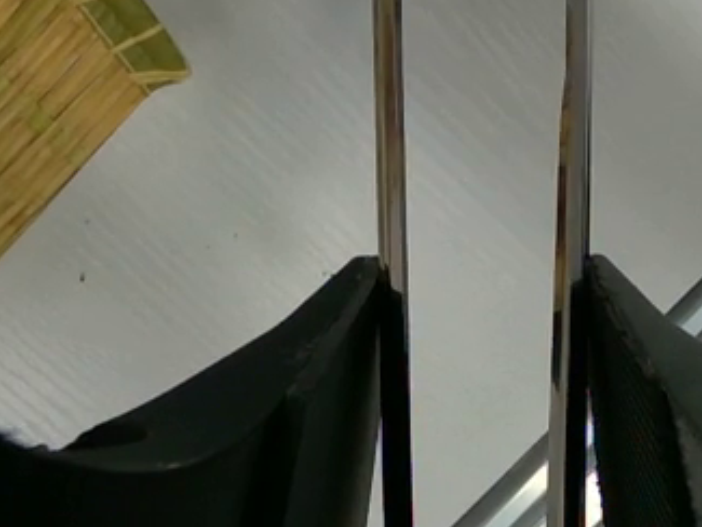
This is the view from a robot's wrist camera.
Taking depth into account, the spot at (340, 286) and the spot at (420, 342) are 8 inches apart.
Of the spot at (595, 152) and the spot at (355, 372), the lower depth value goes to the spot at (355, 372).
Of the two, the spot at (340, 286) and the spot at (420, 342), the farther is the spot at (420, 342).
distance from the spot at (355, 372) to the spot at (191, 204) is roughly 7 inches
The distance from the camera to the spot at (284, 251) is 12 inches.
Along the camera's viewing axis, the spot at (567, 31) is 12 inches out.
